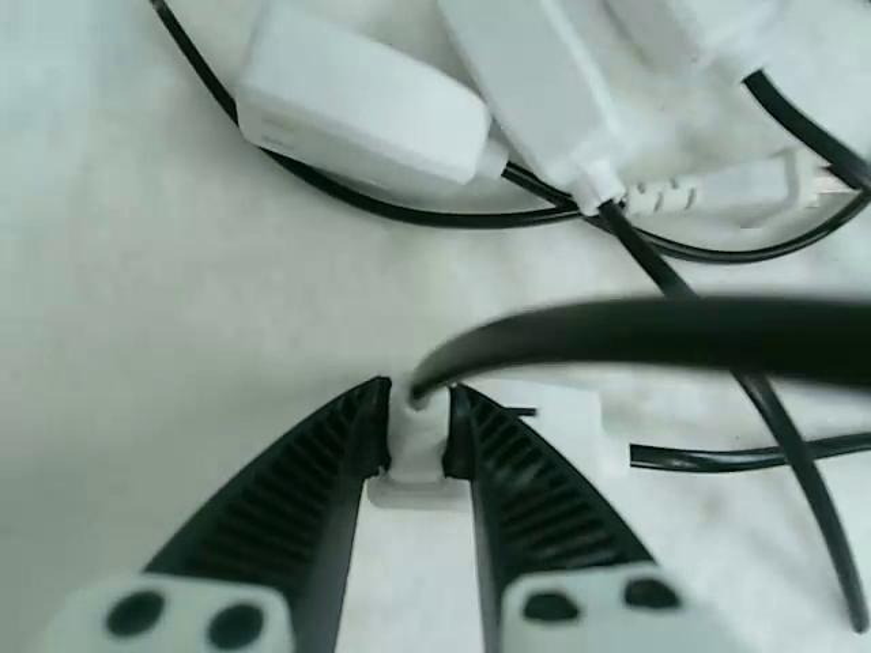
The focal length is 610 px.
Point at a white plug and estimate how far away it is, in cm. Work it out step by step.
Position in the image: (334, 101)
Edge pixels: (247, 62), (504, 165)
Apparent size = sqrt((504 - 247)^2 + (165 - 62)^2) = 277 px
Real size ≈ 5.2 cm
Distance = focal length * real size / apparent size = 610 * 5.2 / 277 = 11.5 cm
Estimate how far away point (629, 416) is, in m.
0.143
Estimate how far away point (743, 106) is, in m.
0.144
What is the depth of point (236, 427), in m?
0.135
